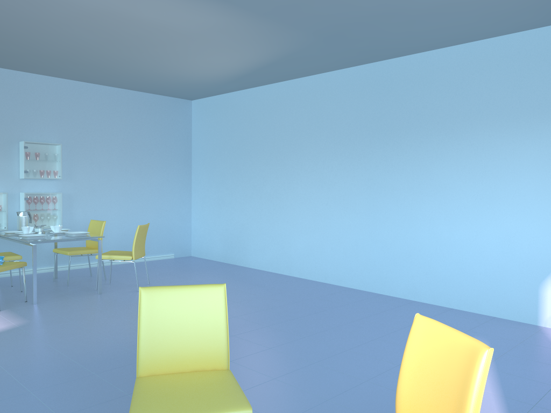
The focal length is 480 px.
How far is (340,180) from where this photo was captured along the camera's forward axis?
540 cm

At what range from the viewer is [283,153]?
20.0 ft

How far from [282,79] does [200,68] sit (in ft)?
3.60

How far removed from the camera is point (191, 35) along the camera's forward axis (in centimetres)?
440

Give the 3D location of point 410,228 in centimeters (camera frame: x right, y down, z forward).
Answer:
(135, 22, 475)

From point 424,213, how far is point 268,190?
2.29 metres

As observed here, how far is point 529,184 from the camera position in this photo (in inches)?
158

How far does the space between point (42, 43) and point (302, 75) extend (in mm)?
2889

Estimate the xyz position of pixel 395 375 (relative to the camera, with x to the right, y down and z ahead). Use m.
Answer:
(0.70, 1.00, 2.81)

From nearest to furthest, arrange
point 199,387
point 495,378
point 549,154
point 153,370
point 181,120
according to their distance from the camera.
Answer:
point 199,387, point 153,370, point 495,378, point 549,154, point 181,120

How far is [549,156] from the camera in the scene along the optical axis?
12.9 ft

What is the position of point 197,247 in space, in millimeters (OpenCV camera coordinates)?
(-1246, 655, 7594)

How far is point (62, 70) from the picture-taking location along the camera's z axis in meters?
5.77

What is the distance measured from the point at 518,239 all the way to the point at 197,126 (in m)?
5.04

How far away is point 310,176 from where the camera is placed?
18.9ft

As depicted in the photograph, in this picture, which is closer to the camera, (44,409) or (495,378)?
(44,409)

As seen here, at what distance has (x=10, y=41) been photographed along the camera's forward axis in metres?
4.64

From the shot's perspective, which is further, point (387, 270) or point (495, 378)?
point (387, 270)

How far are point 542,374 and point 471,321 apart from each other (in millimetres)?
1132

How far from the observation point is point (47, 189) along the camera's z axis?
6.09 m

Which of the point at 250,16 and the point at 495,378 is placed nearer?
the point at 495,378

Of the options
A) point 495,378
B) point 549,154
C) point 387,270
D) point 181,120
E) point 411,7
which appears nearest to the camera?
point 495,378

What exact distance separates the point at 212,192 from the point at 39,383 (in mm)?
4775
